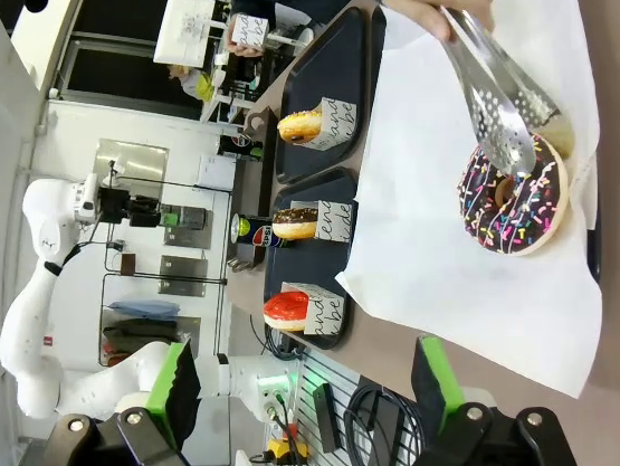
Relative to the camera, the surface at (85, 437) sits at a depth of 0.07 m.
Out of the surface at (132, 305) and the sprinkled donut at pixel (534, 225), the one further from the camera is the surface at (132, 305).
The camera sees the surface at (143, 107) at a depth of 3.37 m.
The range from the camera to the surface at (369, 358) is 0.48 m.
